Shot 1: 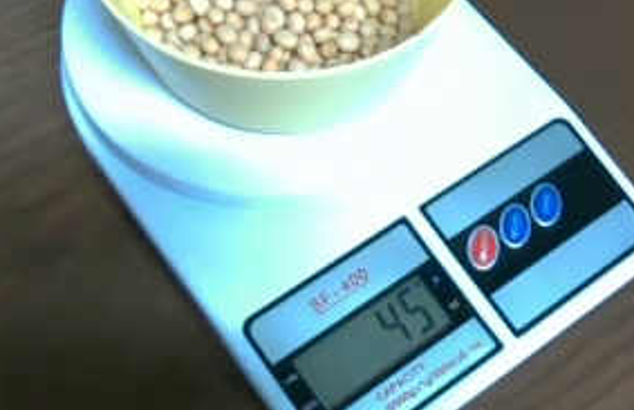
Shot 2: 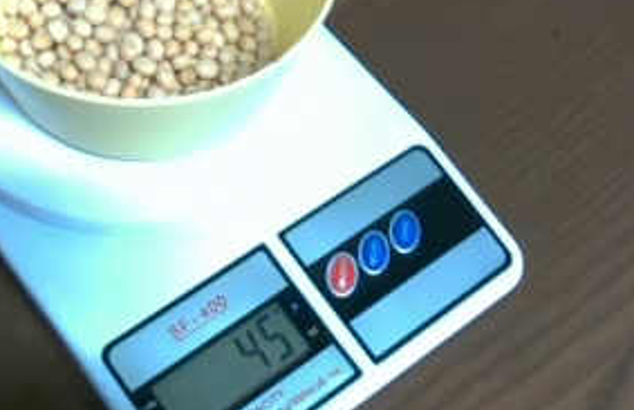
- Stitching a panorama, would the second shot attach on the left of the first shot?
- no
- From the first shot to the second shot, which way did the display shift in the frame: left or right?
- left
